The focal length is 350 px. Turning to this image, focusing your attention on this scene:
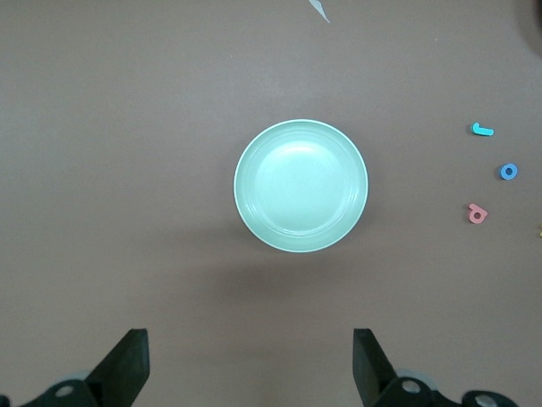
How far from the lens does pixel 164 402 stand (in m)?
0.59

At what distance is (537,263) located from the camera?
1.813ft

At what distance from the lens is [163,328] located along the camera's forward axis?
573 millimetres

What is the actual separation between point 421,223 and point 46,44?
0.63 metres

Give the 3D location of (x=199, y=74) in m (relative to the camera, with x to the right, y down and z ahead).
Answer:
(-0.105, -0.190, 0.512)

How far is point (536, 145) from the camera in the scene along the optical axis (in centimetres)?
52.5

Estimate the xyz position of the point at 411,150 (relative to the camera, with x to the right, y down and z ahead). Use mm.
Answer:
(216, -81, 527)

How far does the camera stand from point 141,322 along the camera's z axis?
0.57 meters

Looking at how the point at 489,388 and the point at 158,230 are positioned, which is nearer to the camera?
the point at 158,230

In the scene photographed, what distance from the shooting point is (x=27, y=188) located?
538mm

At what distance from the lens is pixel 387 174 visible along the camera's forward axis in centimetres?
53.3

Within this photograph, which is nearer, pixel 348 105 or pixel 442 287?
pixel 348 105

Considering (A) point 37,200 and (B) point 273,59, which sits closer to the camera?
(B) point 273,59

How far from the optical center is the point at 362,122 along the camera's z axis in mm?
522

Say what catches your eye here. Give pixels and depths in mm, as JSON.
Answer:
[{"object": "green plate", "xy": [300, 185], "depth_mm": 532}]

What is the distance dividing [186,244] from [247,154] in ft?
0.57

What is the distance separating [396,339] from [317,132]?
36.6cm

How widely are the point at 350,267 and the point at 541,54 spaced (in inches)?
16.70
